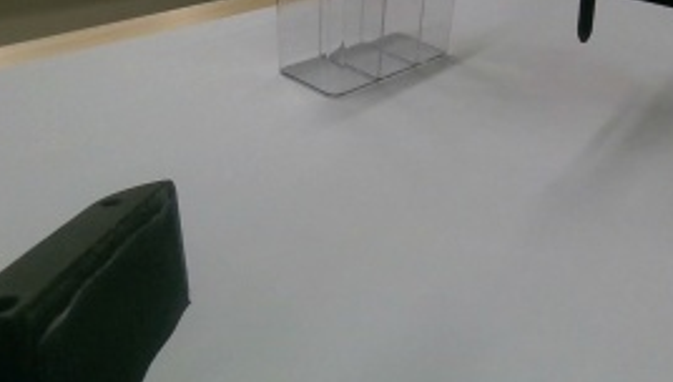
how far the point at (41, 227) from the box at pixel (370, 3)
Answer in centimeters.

21.5 cm

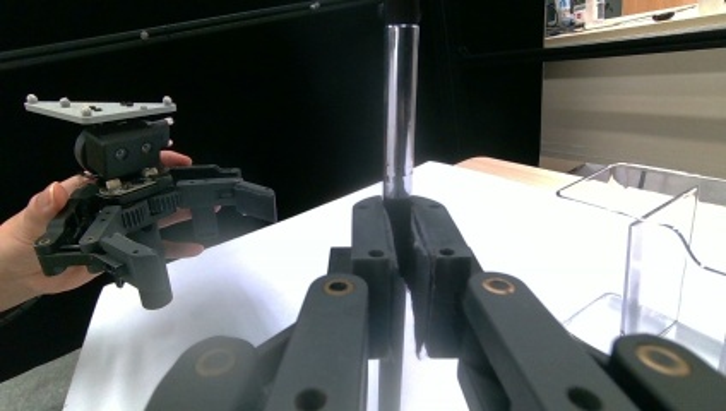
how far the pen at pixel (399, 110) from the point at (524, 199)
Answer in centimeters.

37.1 cm

